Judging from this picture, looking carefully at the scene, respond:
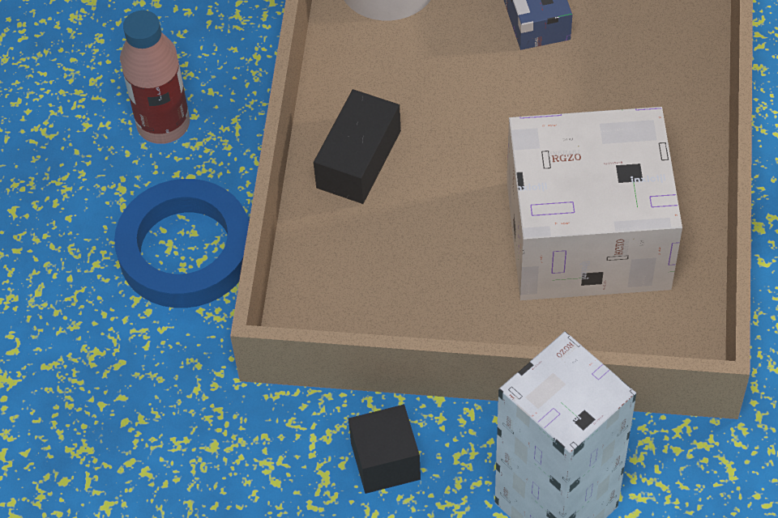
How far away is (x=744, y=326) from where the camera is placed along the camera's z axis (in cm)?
151.5

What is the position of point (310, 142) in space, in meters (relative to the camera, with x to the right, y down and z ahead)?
(-0.068, -0.101, 1.707)

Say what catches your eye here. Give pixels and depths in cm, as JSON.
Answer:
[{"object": "bottle", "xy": [153, 79], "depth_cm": 163.6}]

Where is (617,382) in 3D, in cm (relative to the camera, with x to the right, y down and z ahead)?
(15.8, 8.6, 136.2)

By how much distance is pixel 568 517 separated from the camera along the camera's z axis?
1.438m

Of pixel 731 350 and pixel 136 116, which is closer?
pixel 731 350

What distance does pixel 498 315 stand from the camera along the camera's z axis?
5.284 feet

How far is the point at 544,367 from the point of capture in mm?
1369

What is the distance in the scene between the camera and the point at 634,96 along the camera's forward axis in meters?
1.721

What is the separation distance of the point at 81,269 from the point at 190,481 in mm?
221

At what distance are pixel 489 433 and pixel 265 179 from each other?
0.904ft

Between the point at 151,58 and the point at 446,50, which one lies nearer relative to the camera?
the point at 151,58

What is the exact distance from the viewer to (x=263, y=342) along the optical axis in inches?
60.20

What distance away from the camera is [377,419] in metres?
1.517

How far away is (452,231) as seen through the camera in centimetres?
165.4

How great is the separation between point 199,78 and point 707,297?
1.611ft

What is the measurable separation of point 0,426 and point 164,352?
144 millimetres

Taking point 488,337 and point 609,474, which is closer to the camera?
point 609,474
